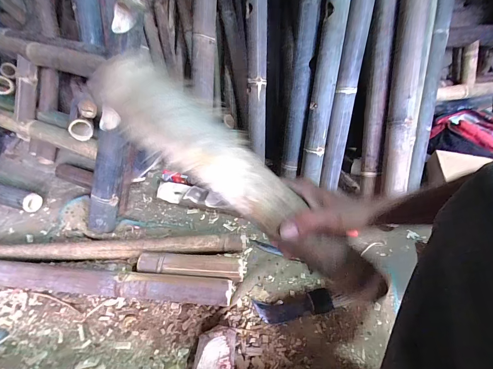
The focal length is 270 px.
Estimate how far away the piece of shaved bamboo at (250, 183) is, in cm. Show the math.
Edges: (95, 72), (388, 288)
True span: about 42.7 cm
Apparent span = sqrt((388 - 95)^2 + (288 - 72)^2) = 364 px
Depth = focal length * true span / apparent span = 270 * 42.7 / 364 = 31.7 cm
